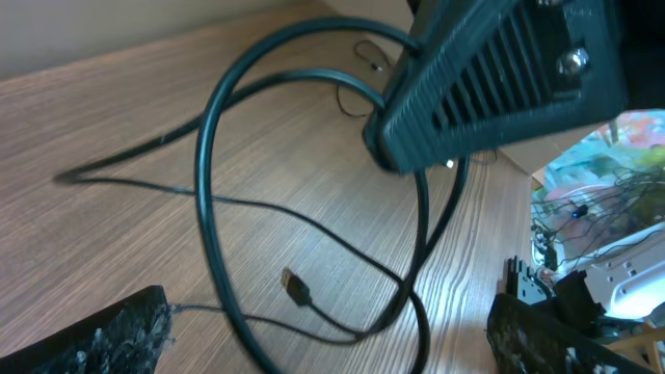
Of the point at column 277, row 21 and the point at column 453, row 17, the one in front from the camera's view is the point at column 453, row 17.
Of the point at column 555, row 235 and the point at column 318, row 123, the camera is closer to the point at column 318, row 123.
The distance between the lens and the point at column 72, row 321 is 11.5 inches.
The point at column 426, row 326 appears at a camera distance of 18.7 inches.
The point at column 42, row 252 appears at a camera distance of 12.2 inches.
